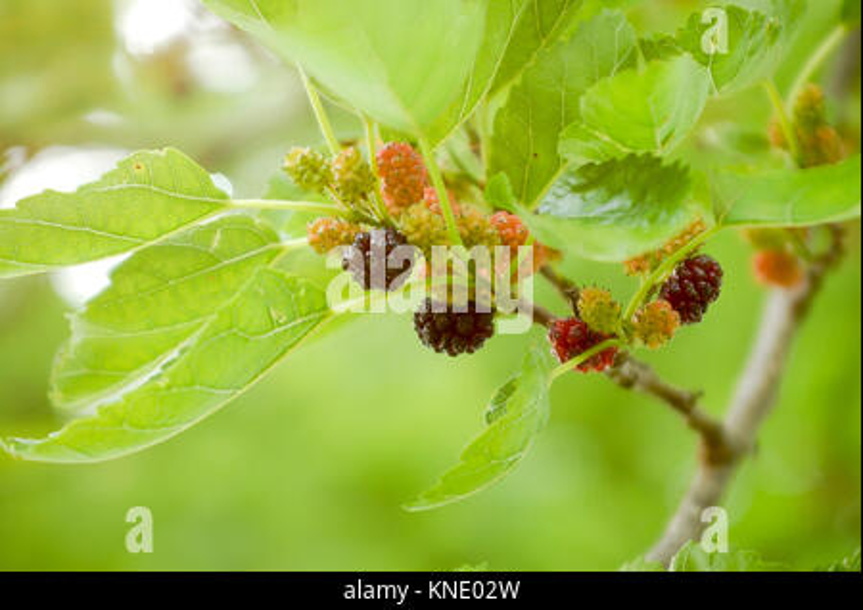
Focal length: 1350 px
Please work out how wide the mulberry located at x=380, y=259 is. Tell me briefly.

roughly 1.1cm

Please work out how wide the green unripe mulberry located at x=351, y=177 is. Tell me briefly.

roughly 0.7cm

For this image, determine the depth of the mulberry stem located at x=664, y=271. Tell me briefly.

About 26.2cm from the camera.

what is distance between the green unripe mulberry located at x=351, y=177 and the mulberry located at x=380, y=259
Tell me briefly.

Estimated: 1.7cm.

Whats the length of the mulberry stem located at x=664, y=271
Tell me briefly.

I make the mulberry stem located at x=664, y=271 about 2.5cm.

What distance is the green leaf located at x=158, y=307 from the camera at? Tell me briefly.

29.2cm.

